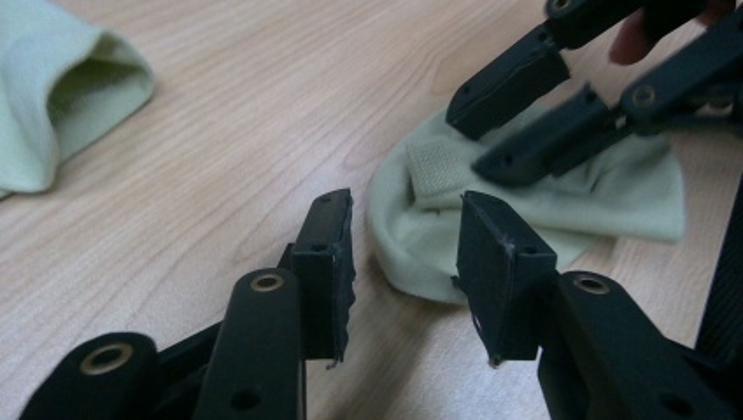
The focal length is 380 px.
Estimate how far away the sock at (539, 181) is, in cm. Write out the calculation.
True size ≈ 10.4 cm
Endpoints: (368, 231), (667, 144)
Size in the image = sqrt((667 - 368)^2 + (231 - 144)^2) = 311 px
Distance = focal length * true size / size in the image = 380 * 10.4 / 311 = 12.7 cm
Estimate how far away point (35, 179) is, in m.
0.116
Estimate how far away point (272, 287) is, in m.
0.069
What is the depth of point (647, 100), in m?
0.096
